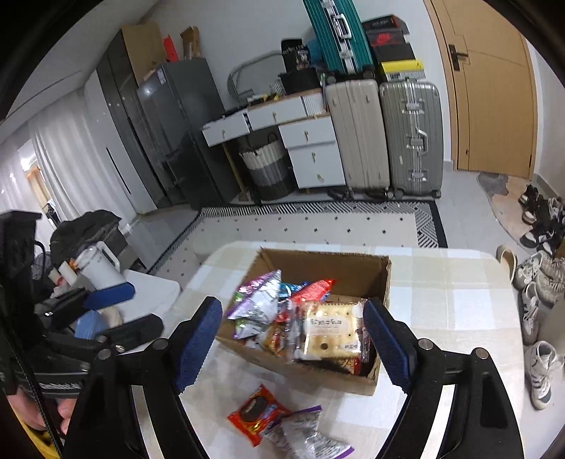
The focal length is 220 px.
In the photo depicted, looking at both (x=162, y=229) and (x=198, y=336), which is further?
(x=162, y=229)

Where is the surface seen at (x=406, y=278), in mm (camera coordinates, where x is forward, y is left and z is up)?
(369, -217, -64)

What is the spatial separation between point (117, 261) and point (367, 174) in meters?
1.721

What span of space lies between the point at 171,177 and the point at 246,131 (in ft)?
4.614

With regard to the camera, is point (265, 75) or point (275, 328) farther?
point (265, 75)

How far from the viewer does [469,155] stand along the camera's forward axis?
1456 millimetres

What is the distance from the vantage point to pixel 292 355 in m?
0.217

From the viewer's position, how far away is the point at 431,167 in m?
1.187

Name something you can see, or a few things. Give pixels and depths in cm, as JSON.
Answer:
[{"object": "cracker pack", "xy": [332, 330], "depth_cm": 22.1}]

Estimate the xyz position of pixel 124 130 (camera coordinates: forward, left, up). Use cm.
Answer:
(211.2, 246.1, 167.3)

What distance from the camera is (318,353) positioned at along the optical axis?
210mm

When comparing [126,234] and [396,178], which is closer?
[396,178]

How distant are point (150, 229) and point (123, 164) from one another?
127.7 centimetres

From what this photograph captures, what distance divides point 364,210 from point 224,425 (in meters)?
1.450

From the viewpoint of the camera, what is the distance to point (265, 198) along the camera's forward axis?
2007mm

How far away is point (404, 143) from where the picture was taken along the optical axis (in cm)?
118.4

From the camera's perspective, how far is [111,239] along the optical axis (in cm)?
141.7

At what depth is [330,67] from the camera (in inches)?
44.15
